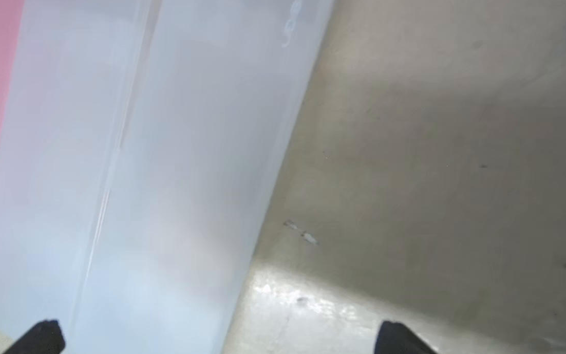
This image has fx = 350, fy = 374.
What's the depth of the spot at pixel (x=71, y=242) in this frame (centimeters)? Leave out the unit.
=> 17.6
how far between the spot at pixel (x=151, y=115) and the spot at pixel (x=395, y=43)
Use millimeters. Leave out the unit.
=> 116
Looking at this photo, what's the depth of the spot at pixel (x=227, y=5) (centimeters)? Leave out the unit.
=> 15.2
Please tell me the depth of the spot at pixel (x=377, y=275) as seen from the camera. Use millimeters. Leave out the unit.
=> 162
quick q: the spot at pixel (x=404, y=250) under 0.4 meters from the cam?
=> yep
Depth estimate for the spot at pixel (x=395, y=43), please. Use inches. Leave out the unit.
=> 6.1
